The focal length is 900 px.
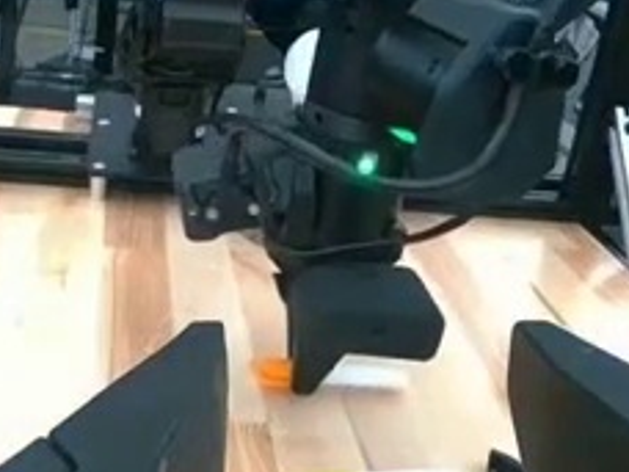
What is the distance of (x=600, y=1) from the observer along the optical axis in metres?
0.712

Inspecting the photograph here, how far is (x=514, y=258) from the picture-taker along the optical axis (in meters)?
0.694

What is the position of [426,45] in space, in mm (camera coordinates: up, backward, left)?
(73, -342, -42)

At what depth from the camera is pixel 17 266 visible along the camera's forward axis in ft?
1.839

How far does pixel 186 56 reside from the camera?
25.17 inches

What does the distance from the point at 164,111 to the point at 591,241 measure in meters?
0.367

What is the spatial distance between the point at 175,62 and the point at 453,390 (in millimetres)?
310

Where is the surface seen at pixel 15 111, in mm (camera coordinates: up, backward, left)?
(115, -819, 278)

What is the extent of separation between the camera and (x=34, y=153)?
2.288ft

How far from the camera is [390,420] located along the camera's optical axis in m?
0.473

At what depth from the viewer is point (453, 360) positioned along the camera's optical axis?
0.541 m

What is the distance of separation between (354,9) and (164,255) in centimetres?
27.9

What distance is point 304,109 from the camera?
415 millimetres

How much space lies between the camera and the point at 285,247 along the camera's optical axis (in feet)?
1.348

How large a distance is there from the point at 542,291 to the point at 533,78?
1.115 ft

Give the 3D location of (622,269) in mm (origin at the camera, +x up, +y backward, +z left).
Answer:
(-26, -710, -242)

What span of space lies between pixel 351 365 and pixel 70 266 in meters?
0.194

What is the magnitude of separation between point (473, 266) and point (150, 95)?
0.893ft
